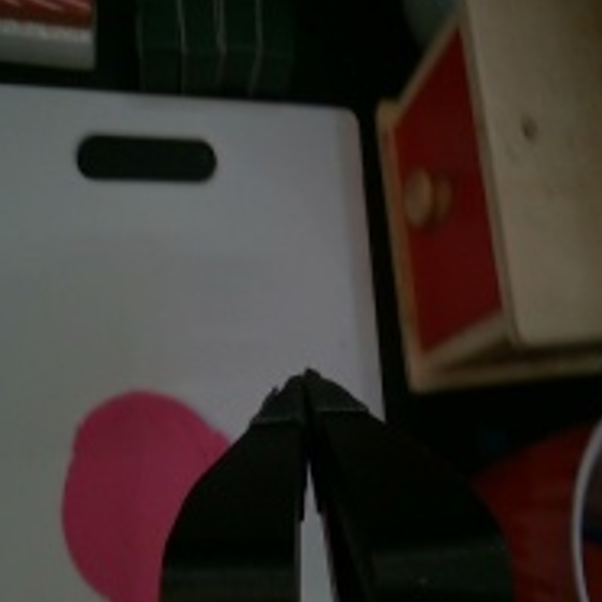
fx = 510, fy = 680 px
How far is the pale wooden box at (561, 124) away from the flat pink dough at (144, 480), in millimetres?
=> 251 millimetres
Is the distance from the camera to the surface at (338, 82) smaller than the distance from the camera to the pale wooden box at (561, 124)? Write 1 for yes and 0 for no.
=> 0
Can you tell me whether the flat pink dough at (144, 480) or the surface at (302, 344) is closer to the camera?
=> the flat pink dough at (144, 480)
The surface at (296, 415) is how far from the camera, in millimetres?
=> 114 millimetres
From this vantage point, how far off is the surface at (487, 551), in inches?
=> 2.8 inches
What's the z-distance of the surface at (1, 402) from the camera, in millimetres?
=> 260 millimetres
